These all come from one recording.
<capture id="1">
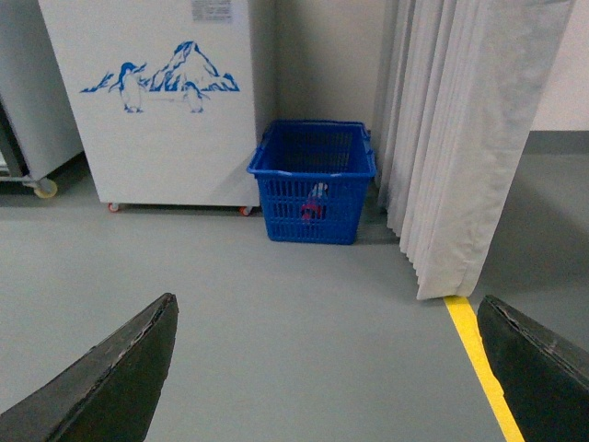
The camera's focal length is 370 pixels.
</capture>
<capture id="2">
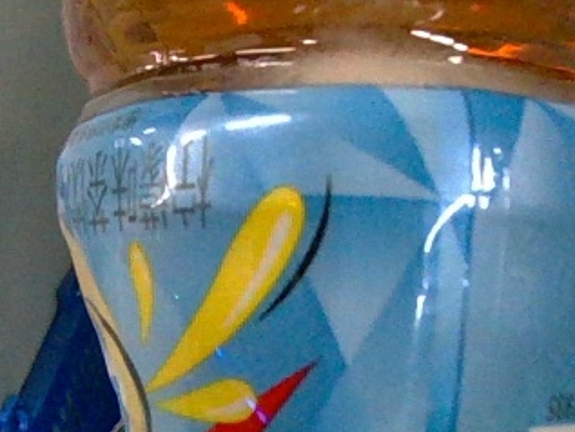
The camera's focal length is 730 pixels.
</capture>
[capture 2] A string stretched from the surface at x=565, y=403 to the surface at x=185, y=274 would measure 1.4 inches.
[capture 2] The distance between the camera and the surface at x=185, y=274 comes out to 2.5 inches.
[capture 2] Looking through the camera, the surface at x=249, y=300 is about 2.4 inches away.
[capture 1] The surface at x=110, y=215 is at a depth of 47.8 inches.
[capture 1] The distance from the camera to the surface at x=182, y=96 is 38.1 inches.
